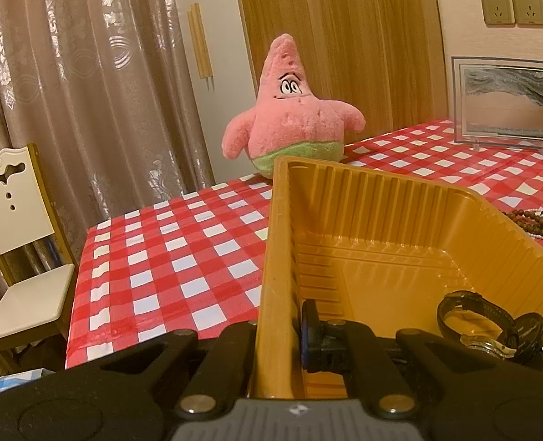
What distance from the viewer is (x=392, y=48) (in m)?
0.662

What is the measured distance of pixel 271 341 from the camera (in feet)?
0.350

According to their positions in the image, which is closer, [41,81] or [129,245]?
[129,245]

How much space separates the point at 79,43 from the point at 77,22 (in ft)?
0.318

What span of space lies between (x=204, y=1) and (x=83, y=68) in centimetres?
72.9

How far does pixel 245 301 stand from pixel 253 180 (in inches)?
13.13

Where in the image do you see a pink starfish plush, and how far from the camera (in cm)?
(289,118), 50.7 cm

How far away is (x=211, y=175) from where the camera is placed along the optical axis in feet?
4.670

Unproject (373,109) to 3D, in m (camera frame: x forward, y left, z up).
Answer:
(0.699, -0.222, 0.246)

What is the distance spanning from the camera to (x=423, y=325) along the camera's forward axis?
20.9 centimetres

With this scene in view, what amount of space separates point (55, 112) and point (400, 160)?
1.309 m

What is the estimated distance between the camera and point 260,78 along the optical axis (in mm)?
557

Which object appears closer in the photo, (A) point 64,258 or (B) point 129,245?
(B) point 129,245

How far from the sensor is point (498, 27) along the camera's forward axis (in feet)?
1.758

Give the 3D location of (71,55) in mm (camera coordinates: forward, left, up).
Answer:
(1087, 829, 667)

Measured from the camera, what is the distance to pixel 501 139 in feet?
1.726

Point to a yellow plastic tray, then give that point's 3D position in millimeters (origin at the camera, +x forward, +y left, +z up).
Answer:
(398, 209), at (315, -123, 11)

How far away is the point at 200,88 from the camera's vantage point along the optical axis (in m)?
1.111

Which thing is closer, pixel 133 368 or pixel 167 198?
pixel 133 368

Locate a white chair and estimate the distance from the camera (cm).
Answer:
[20,245], 115.6 cm
